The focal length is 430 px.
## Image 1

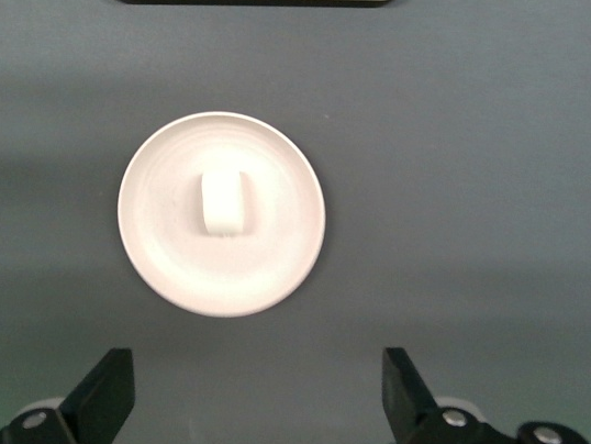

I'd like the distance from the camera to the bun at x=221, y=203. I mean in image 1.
0.383 m
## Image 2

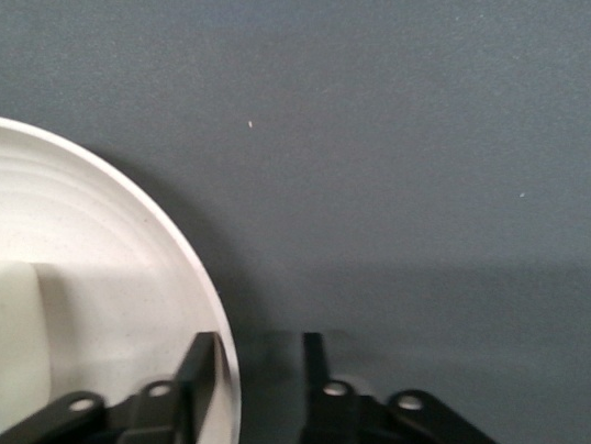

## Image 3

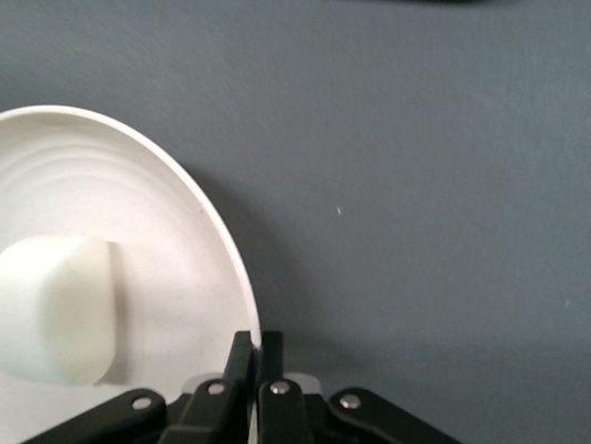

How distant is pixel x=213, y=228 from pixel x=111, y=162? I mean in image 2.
0.048 m
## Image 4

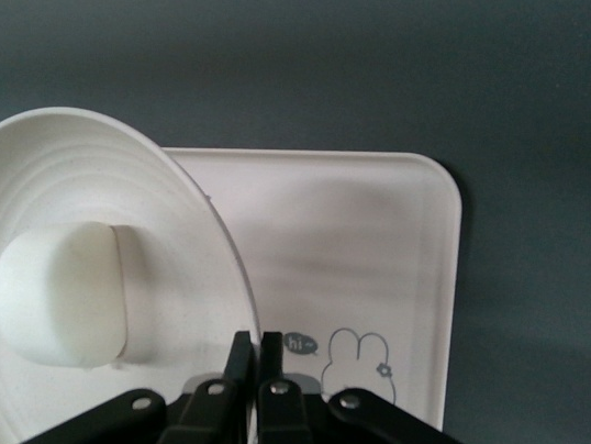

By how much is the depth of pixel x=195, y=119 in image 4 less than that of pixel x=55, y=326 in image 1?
0.100 m
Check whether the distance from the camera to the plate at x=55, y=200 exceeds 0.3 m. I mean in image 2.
no
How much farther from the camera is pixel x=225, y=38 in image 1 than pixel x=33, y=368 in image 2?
0.239 m
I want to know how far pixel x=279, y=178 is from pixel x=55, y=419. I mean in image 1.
0.314 m
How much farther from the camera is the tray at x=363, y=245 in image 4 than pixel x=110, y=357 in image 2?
0.123 m
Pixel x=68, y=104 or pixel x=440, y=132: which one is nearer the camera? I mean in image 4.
pixel x=440, y=132
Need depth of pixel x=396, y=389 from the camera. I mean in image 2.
0.177 m
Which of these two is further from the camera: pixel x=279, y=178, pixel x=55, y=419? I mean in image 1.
pixel x=279, y=178
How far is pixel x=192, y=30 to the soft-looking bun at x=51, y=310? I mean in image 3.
0.144 m
